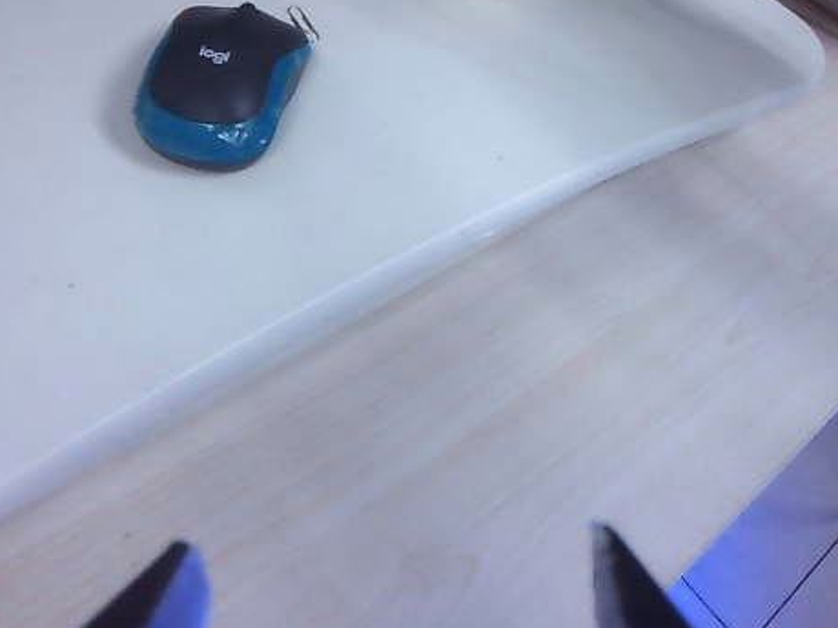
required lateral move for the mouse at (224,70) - left
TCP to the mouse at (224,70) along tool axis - 25 centimeters
